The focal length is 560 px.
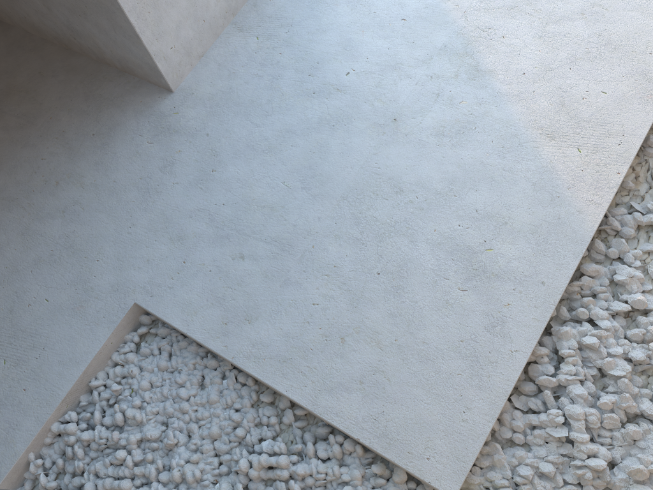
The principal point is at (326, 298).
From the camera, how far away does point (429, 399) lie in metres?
1.60

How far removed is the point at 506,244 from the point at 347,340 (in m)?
0.57

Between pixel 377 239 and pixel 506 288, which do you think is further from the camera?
pixel 377 239

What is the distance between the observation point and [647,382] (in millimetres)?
1617

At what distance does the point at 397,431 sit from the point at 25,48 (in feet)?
7.70

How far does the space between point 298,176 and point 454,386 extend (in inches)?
35.6

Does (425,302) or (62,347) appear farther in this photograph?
(62,347)

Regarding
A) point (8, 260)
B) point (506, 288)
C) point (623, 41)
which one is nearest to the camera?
point (506, 288)

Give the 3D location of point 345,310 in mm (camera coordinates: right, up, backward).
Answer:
(59, -38, -1754)

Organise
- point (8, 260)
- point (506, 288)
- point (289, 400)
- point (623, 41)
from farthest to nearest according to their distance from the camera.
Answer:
point (8, 260) > point (623, 41) > point (289, 400) > point (506, 288)

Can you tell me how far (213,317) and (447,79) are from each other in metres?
1.18

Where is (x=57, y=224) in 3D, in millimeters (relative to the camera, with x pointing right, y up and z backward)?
(-1006, 276, -2101)

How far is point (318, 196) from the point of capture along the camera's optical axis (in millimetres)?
1932

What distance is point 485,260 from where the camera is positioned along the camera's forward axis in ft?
5.67

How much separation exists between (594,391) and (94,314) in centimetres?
160

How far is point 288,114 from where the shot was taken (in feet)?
6.87

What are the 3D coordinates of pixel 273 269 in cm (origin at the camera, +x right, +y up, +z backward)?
(-18, 9, -186)

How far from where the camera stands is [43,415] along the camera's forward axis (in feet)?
5.94

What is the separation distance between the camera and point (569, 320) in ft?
5.66

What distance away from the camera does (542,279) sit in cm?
167

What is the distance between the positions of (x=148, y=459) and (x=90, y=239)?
833 mm

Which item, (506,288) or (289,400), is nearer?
(506,288)

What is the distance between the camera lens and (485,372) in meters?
1.60
